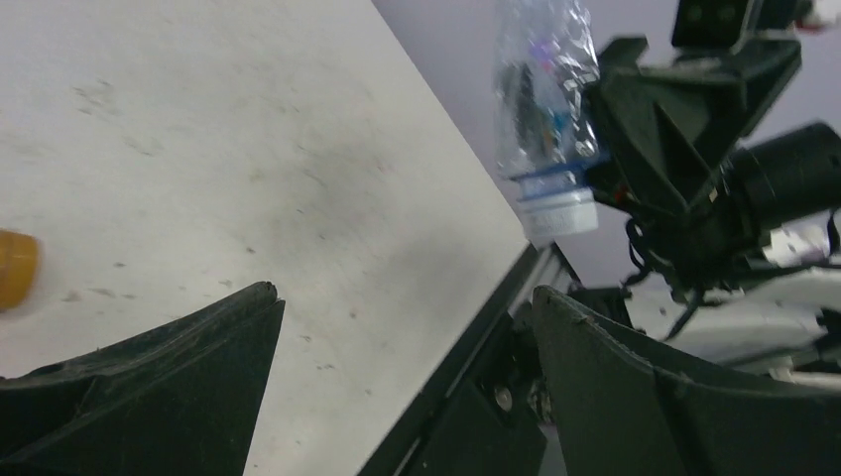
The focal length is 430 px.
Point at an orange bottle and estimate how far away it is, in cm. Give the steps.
Position in the image: (19, 245)
Endpoints: (19, 233), (19, 304)
Span in pixels = 304 - 233 = 71 px
True span ≈ 3.7 cm
Distance = focal length × true span / span in pixels = 430 × 3.7 / 71 = 22.4 cm
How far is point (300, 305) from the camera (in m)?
0.36
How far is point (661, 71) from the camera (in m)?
0.19
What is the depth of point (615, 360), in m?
0.09
